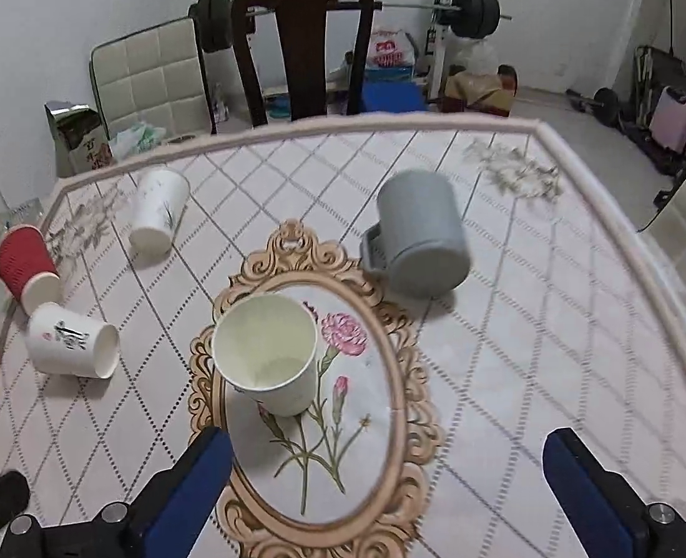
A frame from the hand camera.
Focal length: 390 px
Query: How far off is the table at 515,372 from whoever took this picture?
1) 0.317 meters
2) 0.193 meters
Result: 1
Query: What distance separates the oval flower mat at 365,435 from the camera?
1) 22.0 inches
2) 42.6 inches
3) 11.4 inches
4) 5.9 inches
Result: 3
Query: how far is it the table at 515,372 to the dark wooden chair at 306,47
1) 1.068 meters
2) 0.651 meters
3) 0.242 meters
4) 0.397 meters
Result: 1
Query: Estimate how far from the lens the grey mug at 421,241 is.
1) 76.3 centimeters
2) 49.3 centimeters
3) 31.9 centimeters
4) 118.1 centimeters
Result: 3
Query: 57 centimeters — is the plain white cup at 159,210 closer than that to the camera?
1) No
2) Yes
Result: 2
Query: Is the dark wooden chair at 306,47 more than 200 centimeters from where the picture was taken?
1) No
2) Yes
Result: 1
